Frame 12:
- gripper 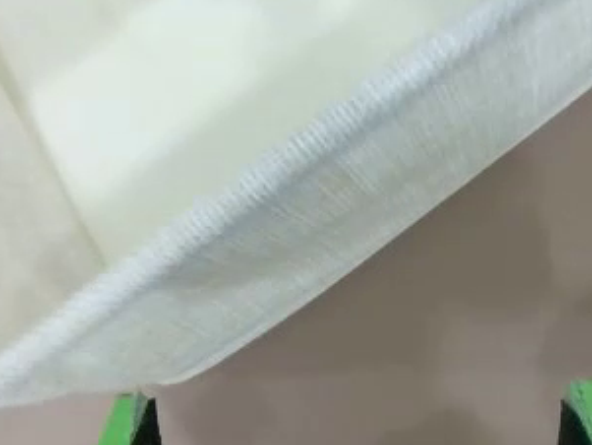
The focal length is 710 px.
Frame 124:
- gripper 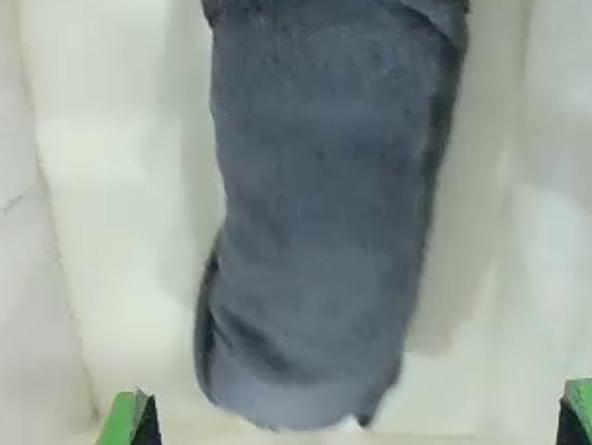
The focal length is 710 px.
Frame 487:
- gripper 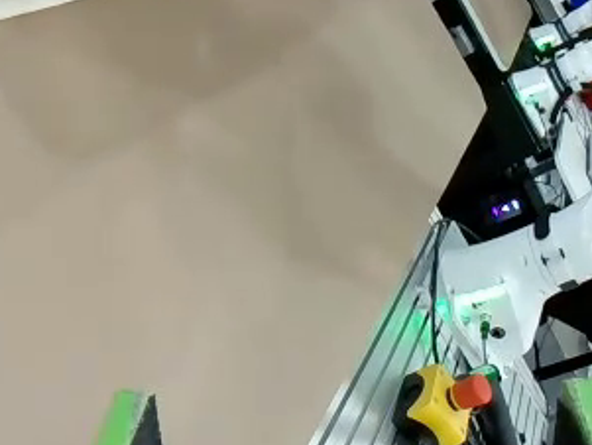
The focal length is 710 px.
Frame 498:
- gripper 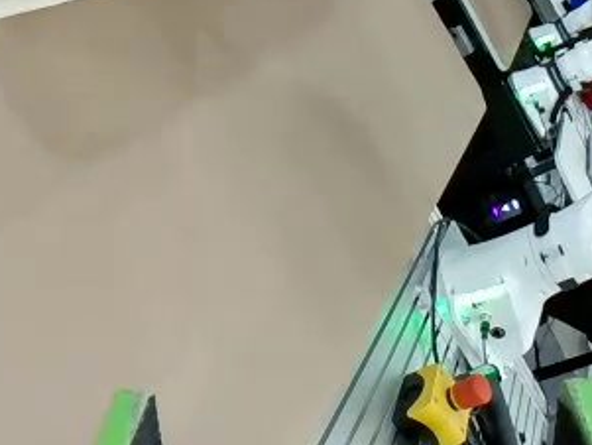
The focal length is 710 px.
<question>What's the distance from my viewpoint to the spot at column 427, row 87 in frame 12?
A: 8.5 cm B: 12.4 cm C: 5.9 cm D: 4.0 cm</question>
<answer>B</answer>
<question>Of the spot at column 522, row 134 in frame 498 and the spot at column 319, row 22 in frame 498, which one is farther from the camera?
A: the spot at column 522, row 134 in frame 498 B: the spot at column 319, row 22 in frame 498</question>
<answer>A</answer>
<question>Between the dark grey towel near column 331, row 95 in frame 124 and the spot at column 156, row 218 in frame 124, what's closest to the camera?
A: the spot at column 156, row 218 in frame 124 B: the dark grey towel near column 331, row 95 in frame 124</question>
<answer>B</answer>
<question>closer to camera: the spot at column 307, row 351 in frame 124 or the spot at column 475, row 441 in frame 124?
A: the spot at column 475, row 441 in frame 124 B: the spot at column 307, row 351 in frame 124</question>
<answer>B</answer>
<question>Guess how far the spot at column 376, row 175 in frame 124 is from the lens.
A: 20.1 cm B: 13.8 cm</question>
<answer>A</answer>
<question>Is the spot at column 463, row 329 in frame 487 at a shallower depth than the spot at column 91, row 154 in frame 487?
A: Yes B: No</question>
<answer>B</answer>
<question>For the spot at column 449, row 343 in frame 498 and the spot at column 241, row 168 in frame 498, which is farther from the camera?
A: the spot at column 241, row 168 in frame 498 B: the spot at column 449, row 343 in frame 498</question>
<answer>B</answer>
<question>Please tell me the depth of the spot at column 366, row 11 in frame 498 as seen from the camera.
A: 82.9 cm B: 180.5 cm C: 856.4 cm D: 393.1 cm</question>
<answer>A</answer>
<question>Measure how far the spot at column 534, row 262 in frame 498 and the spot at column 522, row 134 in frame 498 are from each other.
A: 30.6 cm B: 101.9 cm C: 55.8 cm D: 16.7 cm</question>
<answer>B</answer>
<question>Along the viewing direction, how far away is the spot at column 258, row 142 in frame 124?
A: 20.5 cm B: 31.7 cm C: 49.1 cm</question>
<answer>A</answer>
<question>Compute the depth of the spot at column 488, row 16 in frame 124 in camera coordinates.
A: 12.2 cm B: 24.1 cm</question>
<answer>B</answer>
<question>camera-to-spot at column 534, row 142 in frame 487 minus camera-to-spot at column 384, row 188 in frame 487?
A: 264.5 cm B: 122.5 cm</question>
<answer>B</answer>
